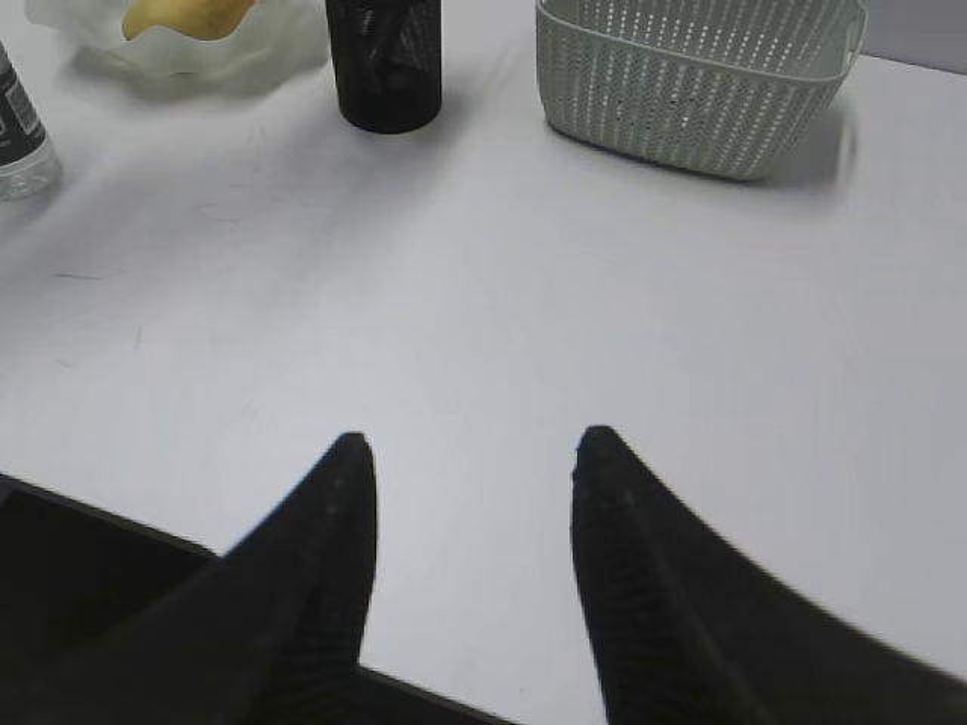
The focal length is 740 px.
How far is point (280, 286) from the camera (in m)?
0.435
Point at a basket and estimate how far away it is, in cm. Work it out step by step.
Pixel: (710, 86)
Endpoints: (540, 89), (837, 89)
Span in the image = 837 - 540 = 297 px
Real span ≈ 18.4 cm
Distance = focal length · real span / span in the image = 740 · 18.4 / 297 = 45.8 cm
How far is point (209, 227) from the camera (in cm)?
46.1
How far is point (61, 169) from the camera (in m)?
0.481
